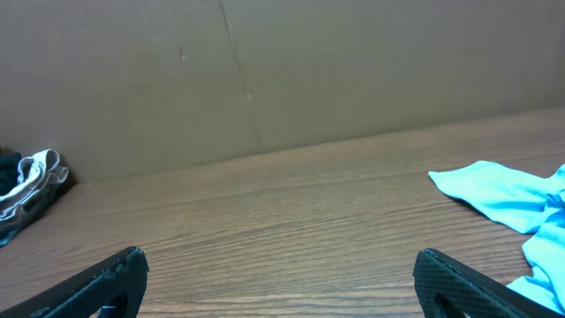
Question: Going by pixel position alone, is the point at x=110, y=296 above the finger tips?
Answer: no

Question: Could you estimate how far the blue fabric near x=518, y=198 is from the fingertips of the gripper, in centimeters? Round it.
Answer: 37

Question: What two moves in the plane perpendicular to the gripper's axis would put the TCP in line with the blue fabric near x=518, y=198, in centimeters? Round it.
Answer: 28 right / 11 down

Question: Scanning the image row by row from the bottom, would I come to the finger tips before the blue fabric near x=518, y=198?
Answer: yes

